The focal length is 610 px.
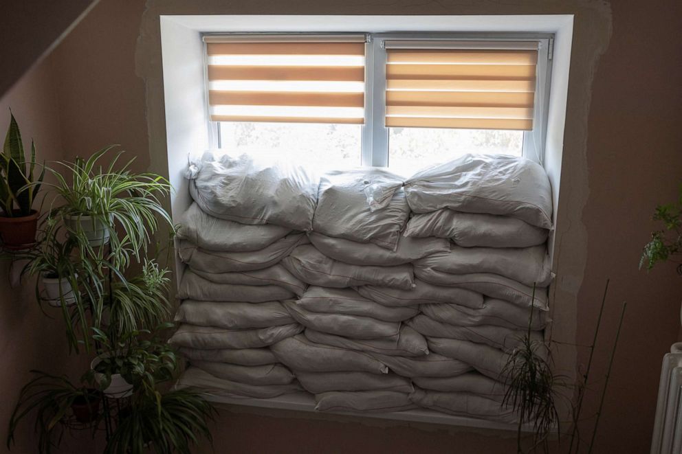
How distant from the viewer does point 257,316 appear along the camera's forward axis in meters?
2.71

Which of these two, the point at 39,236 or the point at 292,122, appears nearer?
the point at 39,236

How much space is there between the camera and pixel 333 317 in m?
2.66

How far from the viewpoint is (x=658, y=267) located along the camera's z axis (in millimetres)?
2453

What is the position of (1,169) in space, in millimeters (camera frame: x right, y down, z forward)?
(-1210, -204, 2193)

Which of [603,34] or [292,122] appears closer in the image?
[603,34]

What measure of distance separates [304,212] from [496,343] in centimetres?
99

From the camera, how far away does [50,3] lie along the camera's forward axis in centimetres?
61

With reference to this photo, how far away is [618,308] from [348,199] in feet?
3.98

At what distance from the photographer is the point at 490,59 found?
280 centimetres

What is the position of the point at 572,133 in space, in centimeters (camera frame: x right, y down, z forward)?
(91, -37, 241)

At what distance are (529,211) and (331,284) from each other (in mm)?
886

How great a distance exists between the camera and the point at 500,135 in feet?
9.70

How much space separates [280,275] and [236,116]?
0.88 metres

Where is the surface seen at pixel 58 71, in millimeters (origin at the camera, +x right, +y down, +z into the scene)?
(-1236, -681, 2693)

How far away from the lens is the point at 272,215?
267 centimetres

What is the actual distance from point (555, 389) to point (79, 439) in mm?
2193

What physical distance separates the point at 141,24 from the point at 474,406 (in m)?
2.15

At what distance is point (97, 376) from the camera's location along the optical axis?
2387 millimetres

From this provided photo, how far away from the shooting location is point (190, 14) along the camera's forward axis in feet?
8.29
